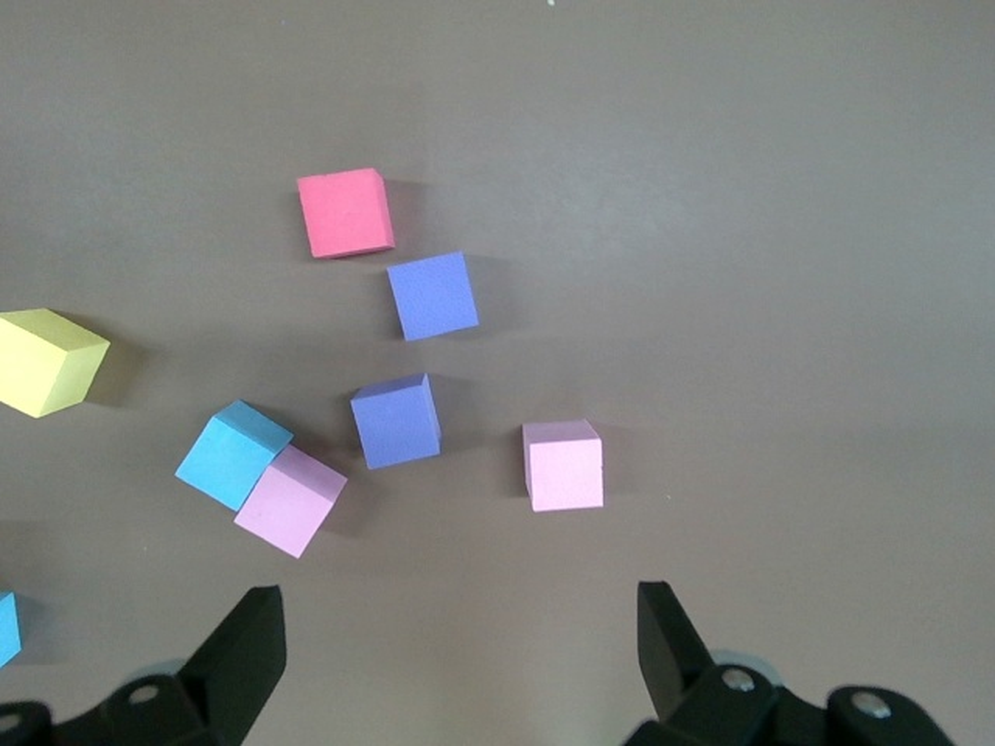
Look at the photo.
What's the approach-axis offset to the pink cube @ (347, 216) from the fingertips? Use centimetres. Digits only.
31.9

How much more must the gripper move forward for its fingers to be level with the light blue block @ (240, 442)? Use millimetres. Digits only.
328

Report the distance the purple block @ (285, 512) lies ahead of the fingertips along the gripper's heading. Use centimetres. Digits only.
33.3

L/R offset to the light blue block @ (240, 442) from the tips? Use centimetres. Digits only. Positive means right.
-20.0

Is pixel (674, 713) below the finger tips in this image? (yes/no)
yes

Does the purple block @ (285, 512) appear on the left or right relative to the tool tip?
left

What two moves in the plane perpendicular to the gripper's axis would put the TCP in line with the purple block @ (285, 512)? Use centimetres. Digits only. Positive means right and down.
(-16.7, 9.4)

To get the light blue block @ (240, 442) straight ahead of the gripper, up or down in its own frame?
down

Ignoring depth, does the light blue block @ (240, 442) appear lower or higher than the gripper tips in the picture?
higher

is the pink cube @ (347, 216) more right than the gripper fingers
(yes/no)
no

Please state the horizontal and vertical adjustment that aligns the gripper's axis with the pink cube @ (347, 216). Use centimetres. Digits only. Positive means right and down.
(-10.5, -14.6)

